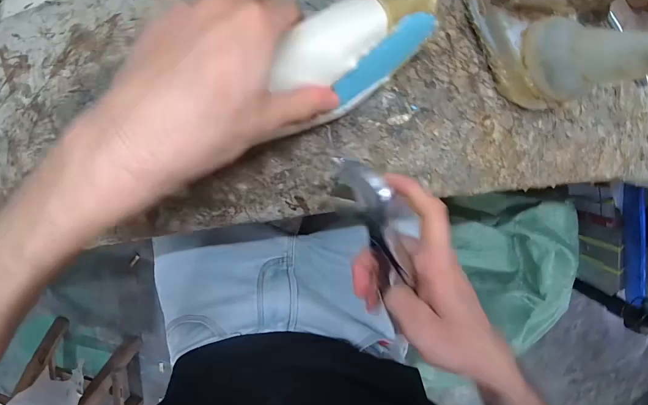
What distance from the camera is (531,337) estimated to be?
868 mm

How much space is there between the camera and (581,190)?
1.048m

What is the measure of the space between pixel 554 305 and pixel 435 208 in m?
0.834

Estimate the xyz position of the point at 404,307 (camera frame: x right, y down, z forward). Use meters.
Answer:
(0.057, 0.073, 0.253)

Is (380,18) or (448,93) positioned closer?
(380,18)

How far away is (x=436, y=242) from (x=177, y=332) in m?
0.381

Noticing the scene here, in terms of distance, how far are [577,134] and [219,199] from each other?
0.358 meters

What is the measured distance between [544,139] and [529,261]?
54.0 cm

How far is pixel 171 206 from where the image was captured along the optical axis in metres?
0.287

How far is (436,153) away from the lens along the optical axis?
1.014ft

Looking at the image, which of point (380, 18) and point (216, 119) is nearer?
point (216, 119)

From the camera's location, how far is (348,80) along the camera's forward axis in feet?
0.788

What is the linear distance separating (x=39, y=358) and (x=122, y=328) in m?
0.299

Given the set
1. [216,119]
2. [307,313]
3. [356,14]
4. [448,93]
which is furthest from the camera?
[307,313]

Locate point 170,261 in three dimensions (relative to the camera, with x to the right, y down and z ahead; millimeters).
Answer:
(-218, 83, 500)

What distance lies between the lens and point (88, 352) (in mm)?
980

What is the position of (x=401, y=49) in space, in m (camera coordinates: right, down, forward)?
(0.056, -0.110, 0.252)

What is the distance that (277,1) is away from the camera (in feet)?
0.693

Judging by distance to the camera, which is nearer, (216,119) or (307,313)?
(216,119)

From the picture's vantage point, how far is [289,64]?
22.2 cm

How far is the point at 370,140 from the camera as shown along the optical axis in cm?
29.9

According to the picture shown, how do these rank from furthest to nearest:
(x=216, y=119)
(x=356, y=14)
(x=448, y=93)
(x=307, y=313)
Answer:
1. (x=307, y=313)
2. (x=448, y=93)
3. (x=356, y=14)
4. (x=216, y=119)

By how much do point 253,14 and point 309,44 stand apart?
58 millimetres
